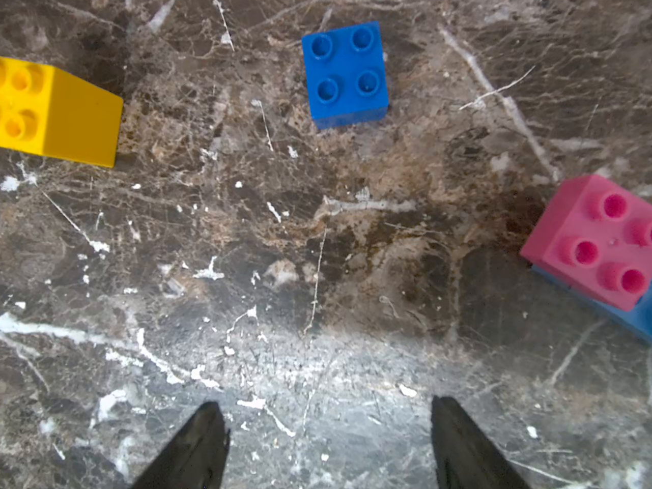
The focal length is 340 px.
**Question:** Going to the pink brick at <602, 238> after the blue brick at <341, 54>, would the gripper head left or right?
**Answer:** right

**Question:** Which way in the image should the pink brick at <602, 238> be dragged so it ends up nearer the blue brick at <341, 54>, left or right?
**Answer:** left

